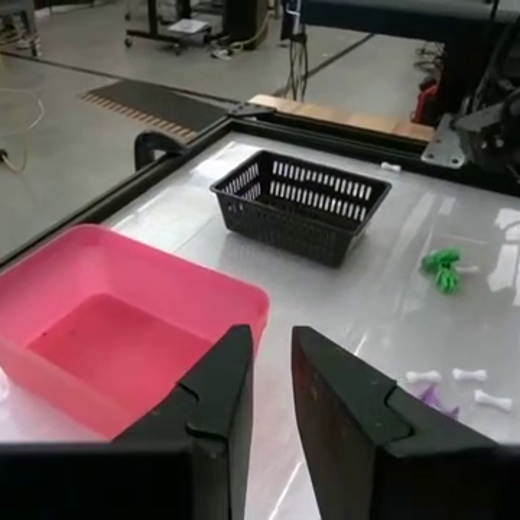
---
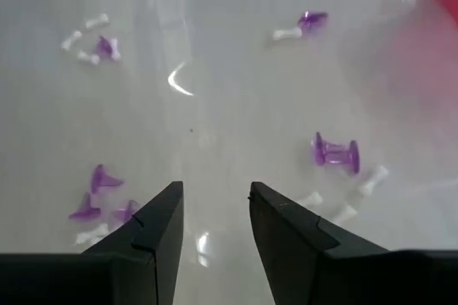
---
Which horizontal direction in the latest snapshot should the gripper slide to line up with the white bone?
Right.
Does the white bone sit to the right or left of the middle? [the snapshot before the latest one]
Right.
